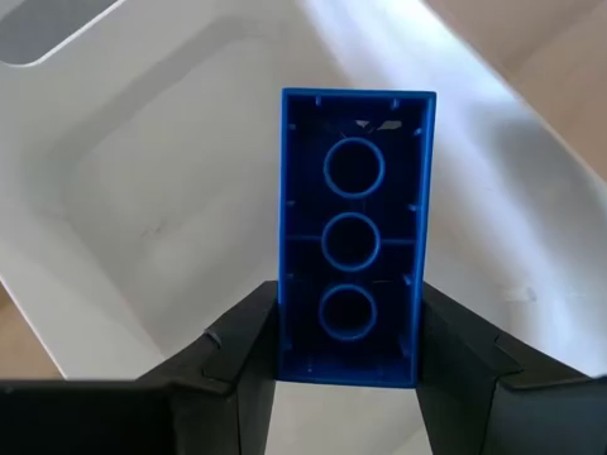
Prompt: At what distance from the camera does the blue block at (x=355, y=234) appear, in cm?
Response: about 9 cm

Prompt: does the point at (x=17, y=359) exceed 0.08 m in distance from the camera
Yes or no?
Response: yes

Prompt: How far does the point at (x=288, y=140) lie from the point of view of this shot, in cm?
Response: about 9 cm

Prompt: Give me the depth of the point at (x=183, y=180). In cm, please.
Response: about 18 cm

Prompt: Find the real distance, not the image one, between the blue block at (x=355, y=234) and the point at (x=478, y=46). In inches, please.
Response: about 6 in

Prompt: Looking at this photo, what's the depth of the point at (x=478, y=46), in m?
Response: about 0.18 m

